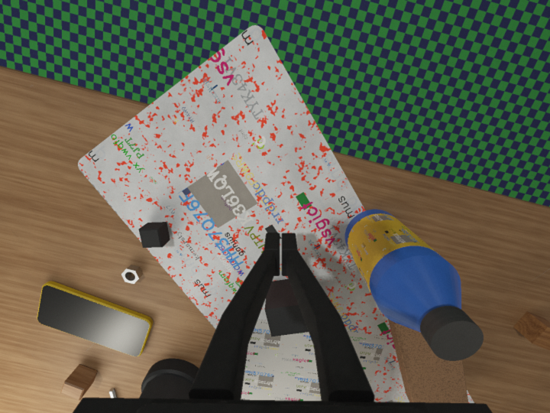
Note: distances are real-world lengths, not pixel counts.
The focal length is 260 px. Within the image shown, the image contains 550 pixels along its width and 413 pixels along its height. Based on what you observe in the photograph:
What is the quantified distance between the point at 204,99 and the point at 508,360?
0.51 m

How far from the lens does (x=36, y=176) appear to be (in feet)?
0.96

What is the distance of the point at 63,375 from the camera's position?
0.39m

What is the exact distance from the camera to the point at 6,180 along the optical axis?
29.6 centimetres

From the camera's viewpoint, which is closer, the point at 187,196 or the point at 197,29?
the point at 187,196

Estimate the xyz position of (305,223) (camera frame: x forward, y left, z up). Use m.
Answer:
(0.298, -0.035, -0.020)

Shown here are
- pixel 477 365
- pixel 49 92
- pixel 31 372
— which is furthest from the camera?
pixel 31 372

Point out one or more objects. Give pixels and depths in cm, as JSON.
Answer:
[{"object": "block", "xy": [283, 310], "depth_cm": 27.4}, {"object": "bottle", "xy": [412, 284], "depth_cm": 17.8}, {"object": "box", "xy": [427, 369], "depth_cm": 31.9}, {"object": "phone", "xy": [93, 319], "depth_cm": 34.2}, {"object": "nut", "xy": [131, 277], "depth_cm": 32.5}]

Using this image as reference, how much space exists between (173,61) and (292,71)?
1.594 feet

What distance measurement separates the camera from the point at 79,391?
1.162ft

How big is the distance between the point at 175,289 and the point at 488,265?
0.39 metres

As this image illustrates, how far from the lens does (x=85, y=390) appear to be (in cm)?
36.6

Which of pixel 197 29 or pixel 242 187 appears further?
pixel 197 29

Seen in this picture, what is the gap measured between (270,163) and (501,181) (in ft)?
4.36

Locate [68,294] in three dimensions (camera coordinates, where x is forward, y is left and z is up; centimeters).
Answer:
(33.1, 26.8, -11.3)

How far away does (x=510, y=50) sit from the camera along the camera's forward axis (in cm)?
98.5

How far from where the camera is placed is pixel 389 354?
352 mm

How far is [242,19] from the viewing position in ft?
3.24
